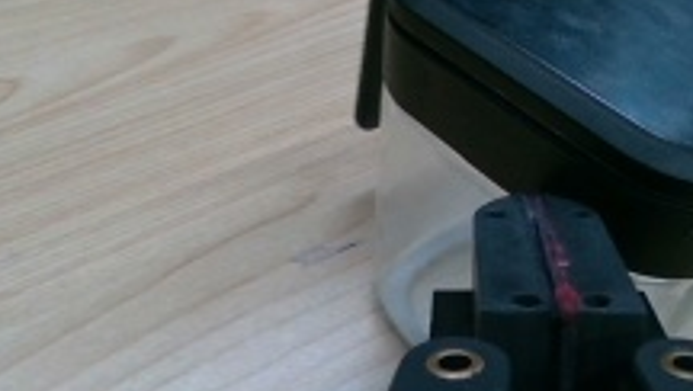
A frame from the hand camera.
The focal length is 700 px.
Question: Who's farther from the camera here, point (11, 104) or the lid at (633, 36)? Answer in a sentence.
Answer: Point (11, 104) is the more distant one.

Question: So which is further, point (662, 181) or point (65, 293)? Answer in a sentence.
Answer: Point (65, 293) sits farther back.

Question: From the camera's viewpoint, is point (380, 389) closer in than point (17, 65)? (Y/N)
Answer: Y

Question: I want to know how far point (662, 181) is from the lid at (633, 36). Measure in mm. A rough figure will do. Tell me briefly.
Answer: Best guess: 32 mm.

